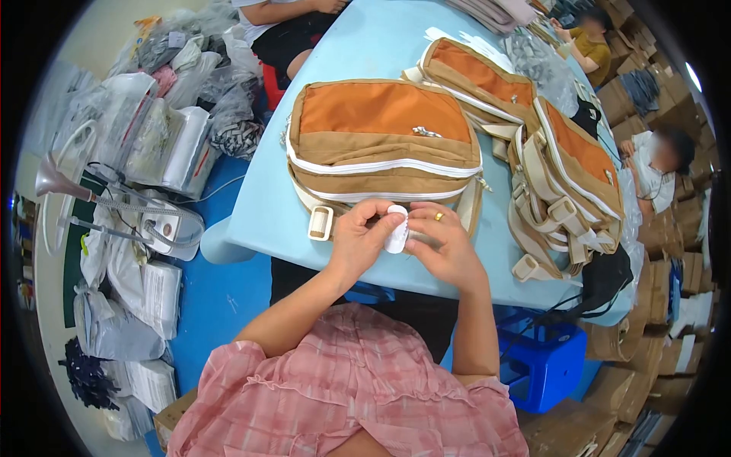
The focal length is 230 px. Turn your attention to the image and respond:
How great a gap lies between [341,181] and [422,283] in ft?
0.612

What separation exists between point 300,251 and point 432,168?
220mm

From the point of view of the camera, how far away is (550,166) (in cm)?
25.9

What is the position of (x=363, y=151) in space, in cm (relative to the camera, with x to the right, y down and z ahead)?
(-0.9, -10.1, 29.0)

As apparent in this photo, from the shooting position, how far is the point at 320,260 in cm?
32.0

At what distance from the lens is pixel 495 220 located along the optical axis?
1.208 ft

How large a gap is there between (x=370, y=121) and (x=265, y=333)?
0.333m

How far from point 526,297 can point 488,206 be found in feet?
0.608

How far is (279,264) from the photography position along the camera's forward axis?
59.0cm

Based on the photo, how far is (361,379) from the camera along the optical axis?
8.67 inches

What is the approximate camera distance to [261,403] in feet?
0.526

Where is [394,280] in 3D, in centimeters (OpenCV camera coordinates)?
(3.5, 7.4, 33.1)

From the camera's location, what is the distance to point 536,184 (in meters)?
0.268

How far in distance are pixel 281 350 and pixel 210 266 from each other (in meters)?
0.964

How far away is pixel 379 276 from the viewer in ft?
1.086

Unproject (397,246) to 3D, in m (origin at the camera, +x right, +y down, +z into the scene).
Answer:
(0.035, 0.022, 0.299)

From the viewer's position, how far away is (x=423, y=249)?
275mm

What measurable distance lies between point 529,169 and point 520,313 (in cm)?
102.6
